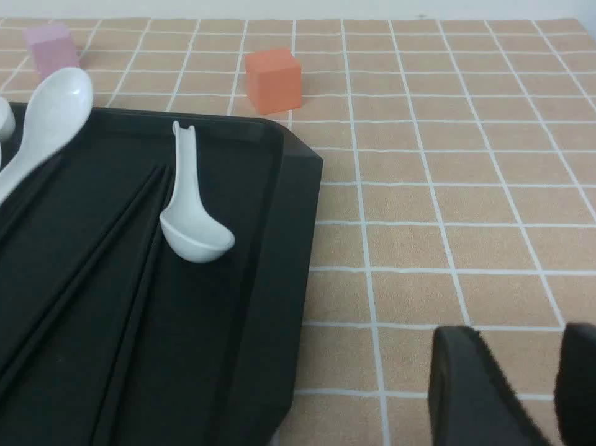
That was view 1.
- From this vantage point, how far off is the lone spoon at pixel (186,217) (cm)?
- approx. 35cm
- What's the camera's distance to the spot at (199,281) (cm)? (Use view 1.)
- approx. 33cm
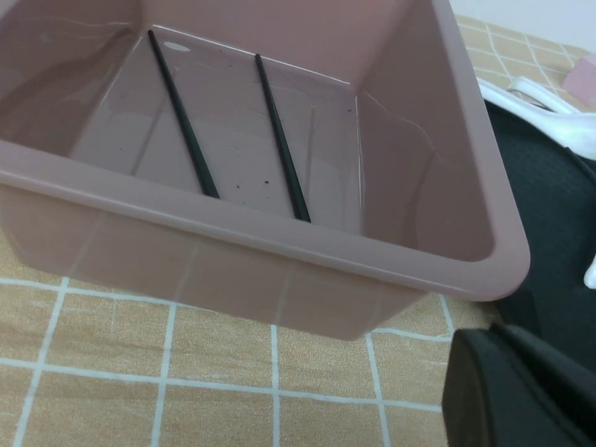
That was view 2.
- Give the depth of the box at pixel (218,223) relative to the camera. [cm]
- approx. 17cm
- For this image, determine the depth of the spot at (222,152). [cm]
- approx. 34cm
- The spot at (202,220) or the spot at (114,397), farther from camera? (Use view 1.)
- the spot at (202,220)
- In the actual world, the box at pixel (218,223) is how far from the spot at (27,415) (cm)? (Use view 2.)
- approx. 10cm
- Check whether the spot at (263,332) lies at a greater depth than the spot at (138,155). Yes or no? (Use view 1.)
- no
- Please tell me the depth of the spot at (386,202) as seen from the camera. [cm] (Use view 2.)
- approx. 32cm
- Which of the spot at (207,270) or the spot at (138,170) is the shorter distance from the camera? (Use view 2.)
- the spot at (207,270)
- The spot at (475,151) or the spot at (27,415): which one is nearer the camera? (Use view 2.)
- the spot at (27,415)
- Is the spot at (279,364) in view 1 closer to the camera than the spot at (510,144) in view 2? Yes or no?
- yes
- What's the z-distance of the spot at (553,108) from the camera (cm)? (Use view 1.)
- approx. 48cm
